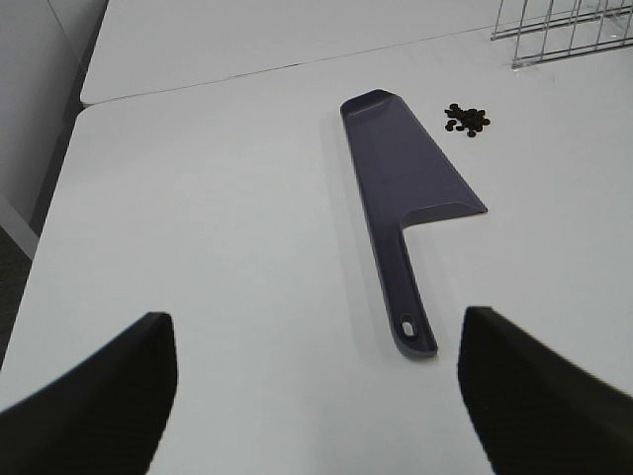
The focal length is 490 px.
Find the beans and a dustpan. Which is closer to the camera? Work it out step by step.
Beans: pixel (468, 120), depth ≈ 54.6 cm
Dustpan: pixel (401, 188), depth ≈ 48.8 cm
Comparison: 48.8 < 54.6
Closer: dustpan
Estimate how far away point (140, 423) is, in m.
0.098
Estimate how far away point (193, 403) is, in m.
0.373
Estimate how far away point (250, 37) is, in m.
0.717
